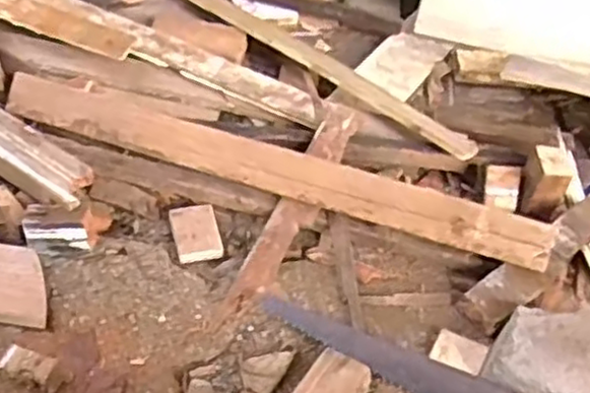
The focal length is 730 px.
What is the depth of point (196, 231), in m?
0.94
